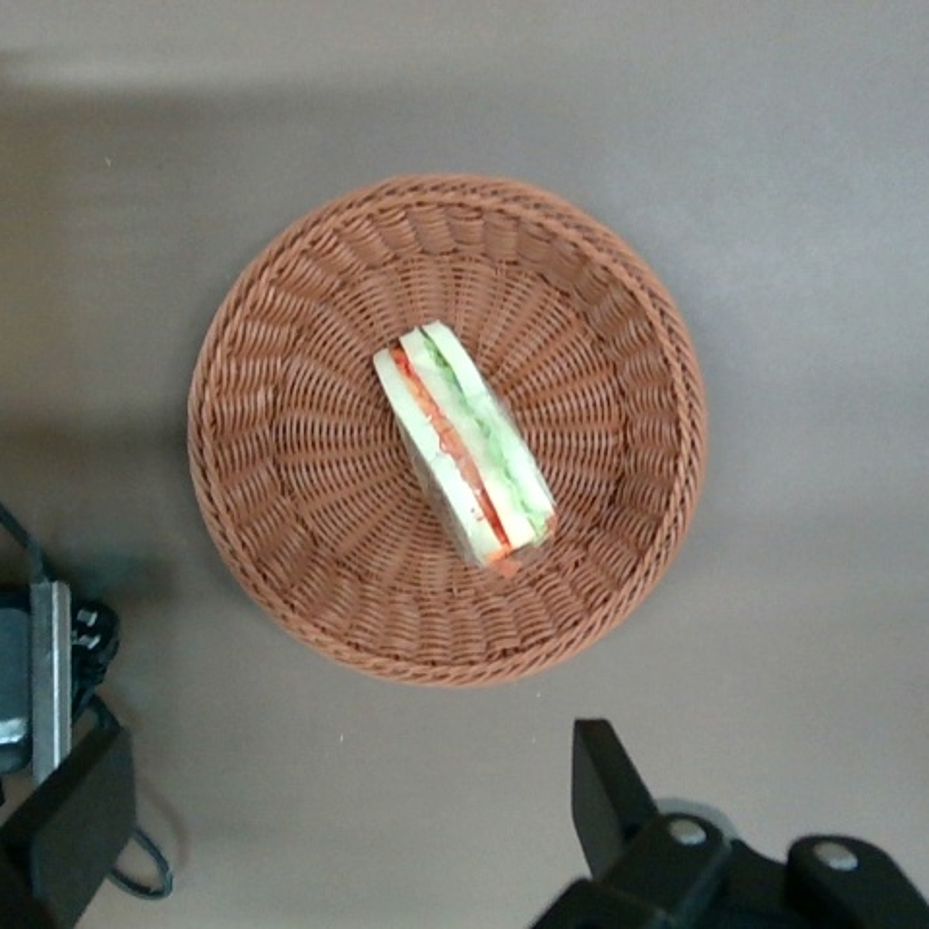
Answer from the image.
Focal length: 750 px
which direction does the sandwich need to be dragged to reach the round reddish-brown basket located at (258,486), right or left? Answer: left
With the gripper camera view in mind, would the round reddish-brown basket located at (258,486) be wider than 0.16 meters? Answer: Yes
